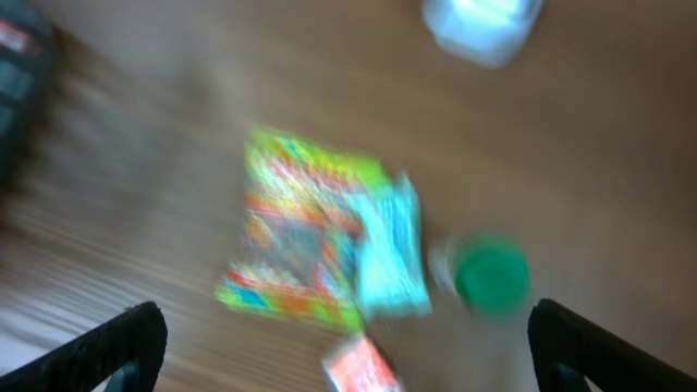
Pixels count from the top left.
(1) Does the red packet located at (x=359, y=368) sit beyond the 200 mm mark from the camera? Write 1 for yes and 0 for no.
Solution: 1
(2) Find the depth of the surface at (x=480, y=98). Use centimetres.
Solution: 42.0 cm or so.
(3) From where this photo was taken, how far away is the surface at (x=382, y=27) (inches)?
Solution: 16.3 in.
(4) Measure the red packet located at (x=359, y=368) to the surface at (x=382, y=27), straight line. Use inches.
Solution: I get 14.8 in.
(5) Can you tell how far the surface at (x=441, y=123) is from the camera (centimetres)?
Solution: It's 41.1 cm away.
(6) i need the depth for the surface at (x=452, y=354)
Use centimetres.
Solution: That's 38.4 cm.
